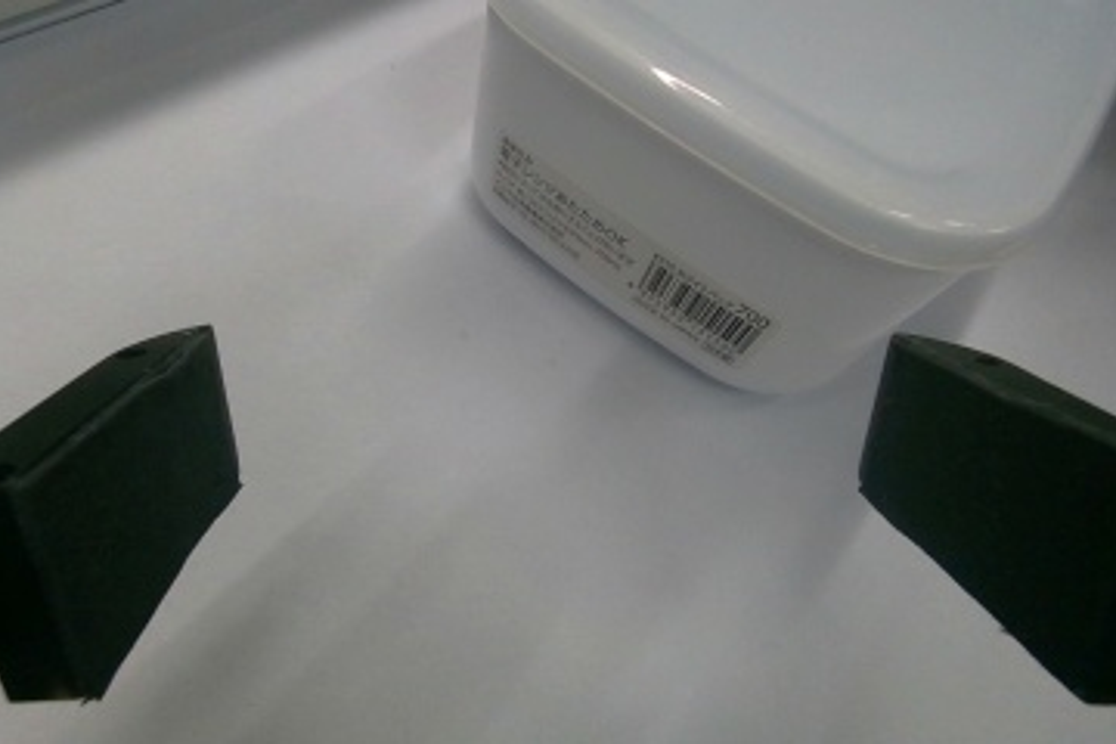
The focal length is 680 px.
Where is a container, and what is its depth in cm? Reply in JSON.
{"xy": [764, 162], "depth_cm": 10.6}
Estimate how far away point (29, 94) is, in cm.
17.1
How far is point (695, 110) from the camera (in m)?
0.107
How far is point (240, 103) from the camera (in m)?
0.180
